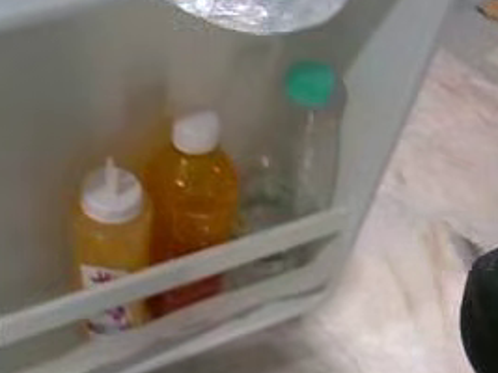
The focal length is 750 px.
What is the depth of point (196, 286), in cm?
56.8
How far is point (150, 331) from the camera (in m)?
0.577
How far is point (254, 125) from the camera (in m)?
0.532
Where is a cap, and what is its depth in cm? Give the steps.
Position in the image: (112, 194)
Endpoints: (89, 173), (133, 216)
Span in the image = sqrt((133 - 89)^2 + (216 - 173)^2) = 62 px
Physical span: about 4.0 cm
Distance from the camera = focal length * physical span / span in the image = 750 * 4.0 / 62 = 48.4 cm
